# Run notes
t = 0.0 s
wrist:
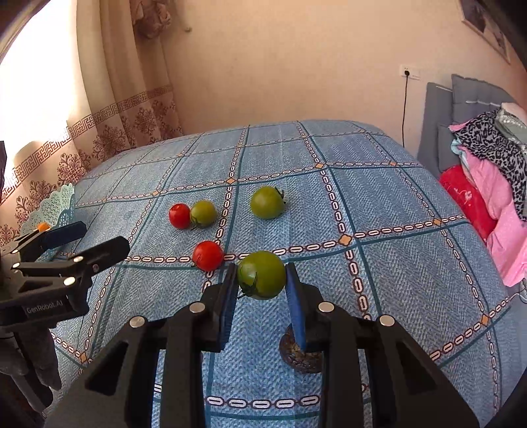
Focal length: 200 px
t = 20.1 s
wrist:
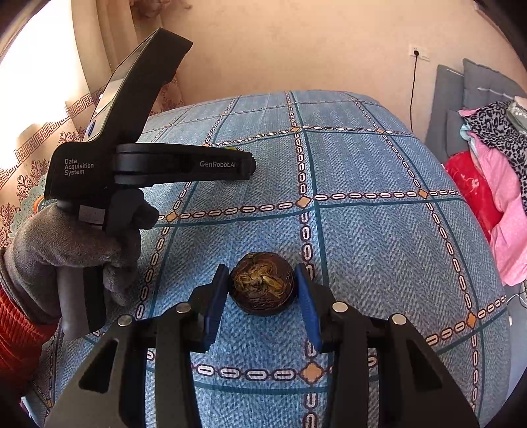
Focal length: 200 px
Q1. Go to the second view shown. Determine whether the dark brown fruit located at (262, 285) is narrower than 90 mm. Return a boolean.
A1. true

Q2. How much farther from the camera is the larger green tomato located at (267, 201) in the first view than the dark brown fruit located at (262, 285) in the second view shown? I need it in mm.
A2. 100

